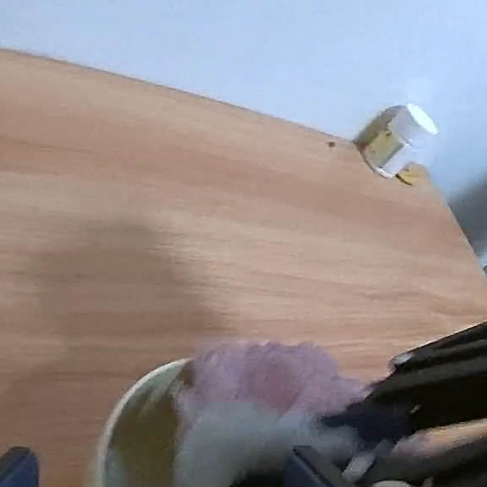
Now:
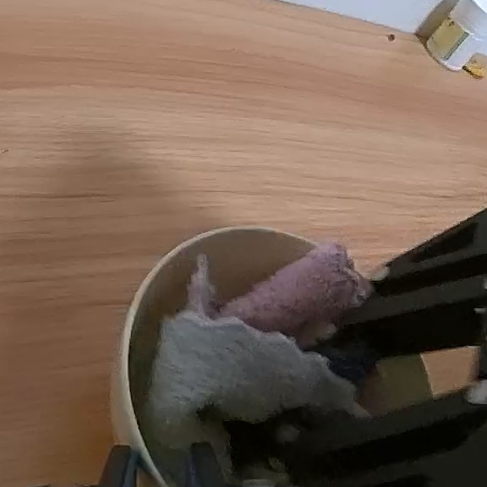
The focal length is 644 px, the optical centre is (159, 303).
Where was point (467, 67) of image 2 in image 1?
[400, 175]
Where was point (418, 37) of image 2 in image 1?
[356, 145]
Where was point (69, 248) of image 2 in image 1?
[51, 321]
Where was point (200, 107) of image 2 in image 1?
[165, 203]
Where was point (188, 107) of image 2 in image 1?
[155, 202]
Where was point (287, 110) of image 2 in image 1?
[240, 210]
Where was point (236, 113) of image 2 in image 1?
[196, 210]
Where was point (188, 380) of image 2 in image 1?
moved
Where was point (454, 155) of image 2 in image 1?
[386, 257]
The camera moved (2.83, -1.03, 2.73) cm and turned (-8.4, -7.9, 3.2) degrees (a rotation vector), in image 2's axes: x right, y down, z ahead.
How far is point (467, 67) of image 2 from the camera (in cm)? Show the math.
Same point in image 1: (400, 175)
Lens distortion: too large to triangulate
Depth by eye ≈ 50.9 cm
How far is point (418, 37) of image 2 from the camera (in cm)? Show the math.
Same point in image 1: (356, 145)
Lens distortion: too large to triangulate
Depth by eye ≈ 50.6 cm
